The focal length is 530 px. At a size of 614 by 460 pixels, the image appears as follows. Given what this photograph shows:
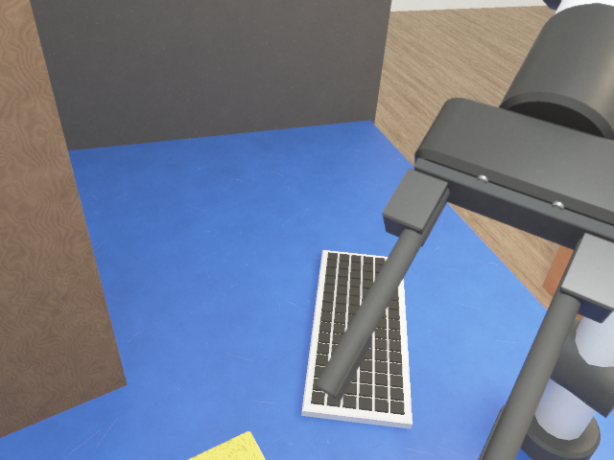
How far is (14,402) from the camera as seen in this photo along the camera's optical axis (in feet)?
1.869

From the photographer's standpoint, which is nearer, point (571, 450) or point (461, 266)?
point (571, 450)

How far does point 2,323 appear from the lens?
0.509m

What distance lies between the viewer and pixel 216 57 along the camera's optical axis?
1.074m

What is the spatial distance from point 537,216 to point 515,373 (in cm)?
53.0

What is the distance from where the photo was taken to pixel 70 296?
53.4 centimetres

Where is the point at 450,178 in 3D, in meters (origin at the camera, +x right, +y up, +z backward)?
(0.068, 0.024, -0.248)

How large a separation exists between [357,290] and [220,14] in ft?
2.029

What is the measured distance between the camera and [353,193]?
102.2 cm

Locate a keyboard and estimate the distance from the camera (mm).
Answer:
[385, 359], 680 mm

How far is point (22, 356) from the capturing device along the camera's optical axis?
1.779 ft

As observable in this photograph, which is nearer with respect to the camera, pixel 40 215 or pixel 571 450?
pixel 40 215

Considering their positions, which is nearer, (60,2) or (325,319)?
(325,319)

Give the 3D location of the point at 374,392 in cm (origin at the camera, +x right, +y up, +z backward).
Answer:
(8.3, -19.9, -64.3)

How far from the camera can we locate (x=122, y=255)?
33.13 inches

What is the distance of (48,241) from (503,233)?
6.455 ft

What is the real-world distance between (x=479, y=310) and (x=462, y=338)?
69 mm

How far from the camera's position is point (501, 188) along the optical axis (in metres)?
0.240
